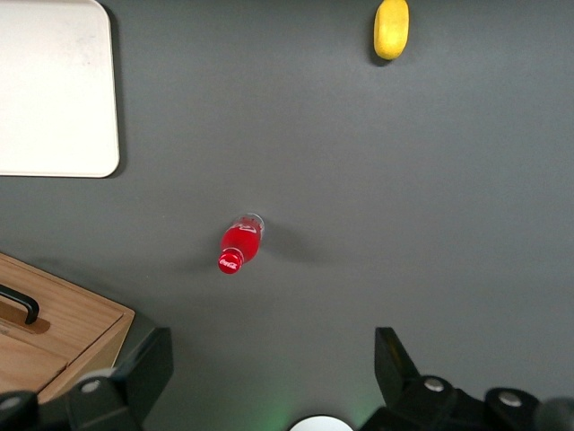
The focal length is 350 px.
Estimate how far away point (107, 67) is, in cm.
54.9
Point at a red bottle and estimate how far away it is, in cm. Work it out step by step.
Location: (242, 238)
Edge pixels: (223, 238), (257, 249)
Size in the image = √((257 - 223)² + (249 - 238)²) = 36 px
True size ≈ 5.1 cm
Distance = focal length × true size / size in the image = 350 × 5.1 / 36 = 49.6 cm
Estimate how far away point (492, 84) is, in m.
0.567
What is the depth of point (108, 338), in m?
0.534
